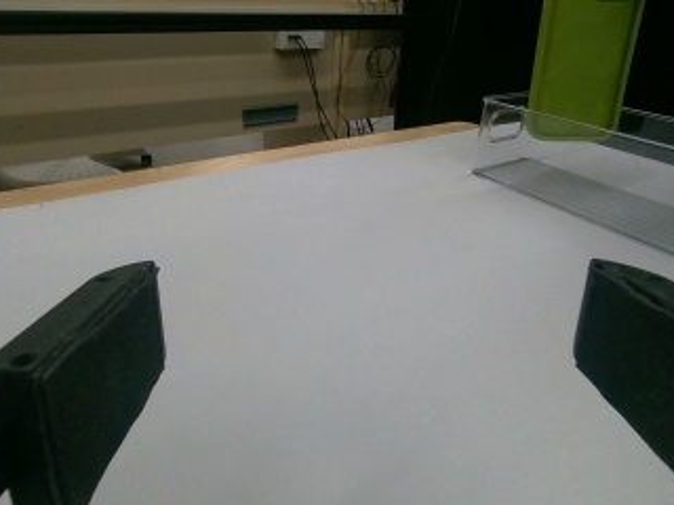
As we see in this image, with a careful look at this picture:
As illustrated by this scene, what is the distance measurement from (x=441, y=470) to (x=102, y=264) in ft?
0.761

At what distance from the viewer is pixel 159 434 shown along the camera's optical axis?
179 mm

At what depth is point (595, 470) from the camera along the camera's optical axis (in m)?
0.179

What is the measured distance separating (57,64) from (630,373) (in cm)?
142.4

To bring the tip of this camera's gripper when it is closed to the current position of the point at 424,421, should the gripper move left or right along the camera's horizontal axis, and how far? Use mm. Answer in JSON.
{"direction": "right", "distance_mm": 32}

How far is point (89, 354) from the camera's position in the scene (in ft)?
0.214

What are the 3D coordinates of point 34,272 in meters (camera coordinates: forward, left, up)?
(0.271, 0.185, -0.012)

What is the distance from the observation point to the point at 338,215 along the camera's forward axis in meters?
0.366

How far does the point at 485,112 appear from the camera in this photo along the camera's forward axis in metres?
0.434

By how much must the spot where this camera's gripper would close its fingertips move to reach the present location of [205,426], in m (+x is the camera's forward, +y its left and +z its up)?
(0.071, 0.059, -0.064)

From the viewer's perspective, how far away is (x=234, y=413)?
0.191 metres

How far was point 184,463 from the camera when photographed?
16.9cm

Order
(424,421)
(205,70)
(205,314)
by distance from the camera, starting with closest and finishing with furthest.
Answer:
(424,421) < (205,314) < (205,70)

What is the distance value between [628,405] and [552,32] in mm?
406

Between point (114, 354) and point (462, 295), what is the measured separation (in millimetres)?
234

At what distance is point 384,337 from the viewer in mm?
240

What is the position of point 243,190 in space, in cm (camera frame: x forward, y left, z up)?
(39.9, 8.3, 5.5)

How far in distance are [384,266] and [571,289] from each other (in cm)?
11.7

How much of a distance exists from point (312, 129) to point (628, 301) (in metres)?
1.690

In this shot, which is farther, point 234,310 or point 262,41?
point 262,41

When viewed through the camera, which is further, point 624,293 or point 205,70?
point 205,70

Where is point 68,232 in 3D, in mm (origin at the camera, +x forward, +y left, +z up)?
(315, 191, 14)

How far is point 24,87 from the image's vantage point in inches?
44.84

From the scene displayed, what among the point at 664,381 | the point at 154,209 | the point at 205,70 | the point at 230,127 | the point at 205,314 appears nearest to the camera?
the point at 664,381

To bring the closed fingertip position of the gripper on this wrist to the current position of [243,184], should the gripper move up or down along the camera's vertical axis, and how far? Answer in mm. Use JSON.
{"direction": "up", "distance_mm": 69}

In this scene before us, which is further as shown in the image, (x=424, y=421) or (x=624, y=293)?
(x=424, y=421)

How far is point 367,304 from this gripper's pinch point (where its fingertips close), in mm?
153
